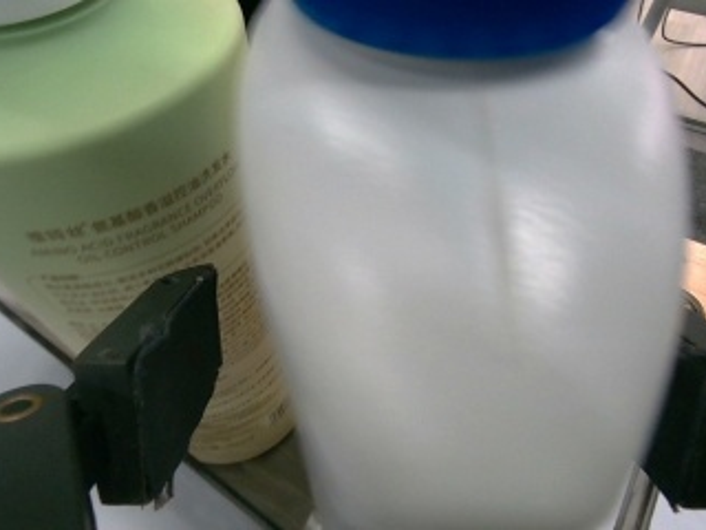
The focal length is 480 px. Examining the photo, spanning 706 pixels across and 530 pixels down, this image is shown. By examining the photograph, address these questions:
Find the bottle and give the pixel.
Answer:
(468, 274)

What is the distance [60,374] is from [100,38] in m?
0.220

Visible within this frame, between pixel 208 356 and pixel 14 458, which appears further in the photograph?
pixel 208 356

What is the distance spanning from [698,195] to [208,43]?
1.432 m

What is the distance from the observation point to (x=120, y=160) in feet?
0.286

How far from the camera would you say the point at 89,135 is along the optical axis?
0.270 feet

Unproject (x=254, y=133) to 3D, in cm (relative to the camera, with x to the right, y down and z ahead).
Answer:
(-2.1, -2.8, 10.3)

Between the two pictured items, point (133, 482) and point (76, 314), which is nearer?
point (133, 482)

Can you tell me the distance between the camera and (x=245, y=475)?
0.218m

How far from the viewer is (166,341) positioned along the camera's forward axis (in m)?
0.072

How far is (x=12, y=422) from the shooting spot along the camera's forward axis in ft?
0.193

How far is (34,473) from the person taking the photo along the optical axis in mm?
51

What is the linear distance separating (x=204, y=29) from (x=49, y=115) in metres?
0.034

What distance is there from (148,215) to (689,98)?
176.3 cm

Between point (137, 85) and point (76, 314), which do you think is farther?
point (76, 314)

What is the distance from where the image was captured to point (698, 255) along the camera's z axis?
0.313m

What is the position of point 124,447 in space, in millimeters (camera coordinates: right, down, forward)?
(-31, 25, 66)

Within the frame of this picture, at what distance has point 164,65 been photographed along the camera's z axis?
0.294ft
